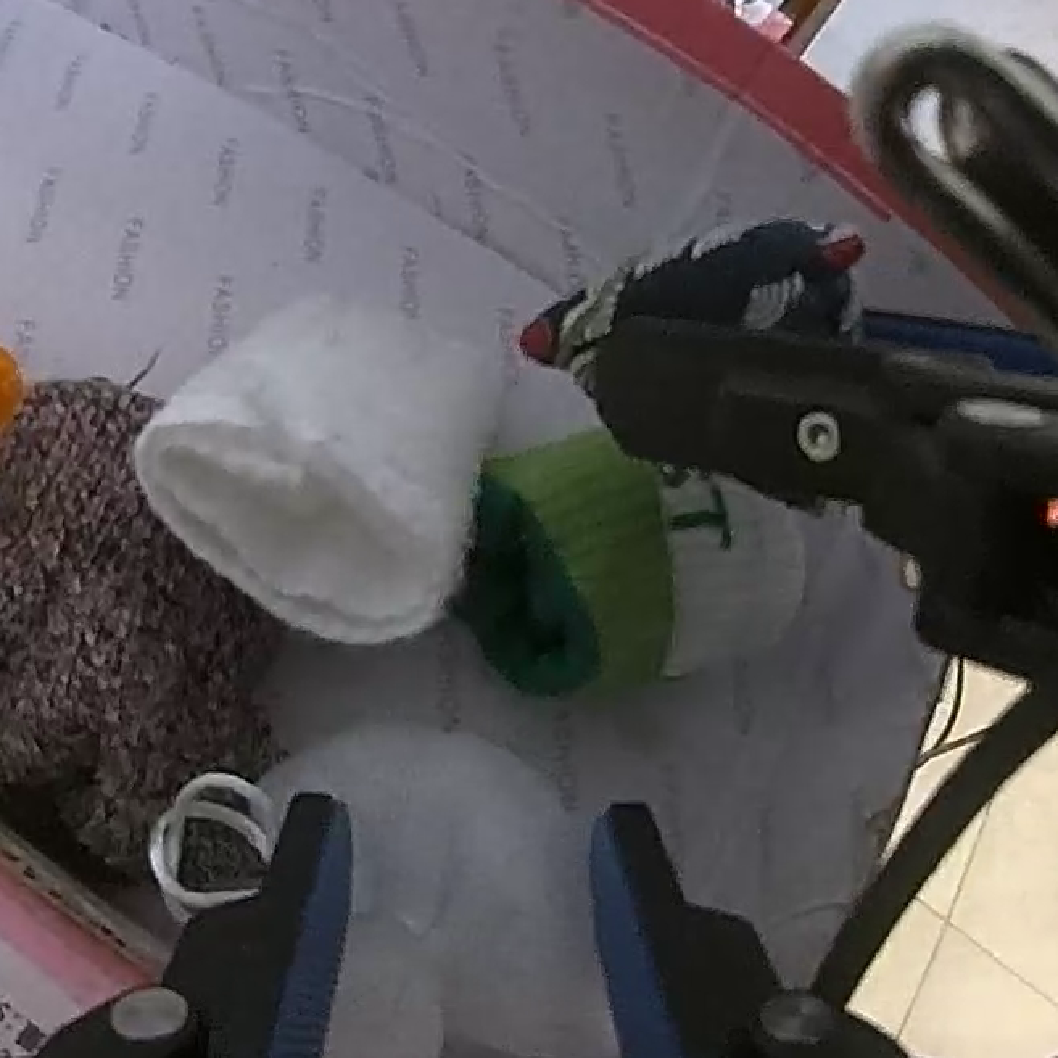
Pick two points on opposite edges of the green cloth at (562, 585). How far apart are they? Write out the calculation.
True span ~ 4.2 cm
Edge pixels: (547, 445), (574, 689)
Span in the image = sqrt((574 - 547)**2 + (689 - 445)**2) = 245 px
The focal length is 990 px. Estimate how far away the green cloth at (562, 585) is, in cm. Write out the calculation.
Depth = focal length * true span / span in the image = 990 * 4.2 / 245 = 17.0 cm
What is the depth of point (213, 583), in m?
0.141
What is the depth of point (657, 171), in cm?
18.4
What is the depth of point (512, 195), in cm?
21.4
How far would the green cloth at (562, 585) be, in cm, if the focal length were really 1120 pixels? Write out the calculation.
Depth = focal length * true span / span in the image = 1120 * 4.2 / 245 = 19.2 cm
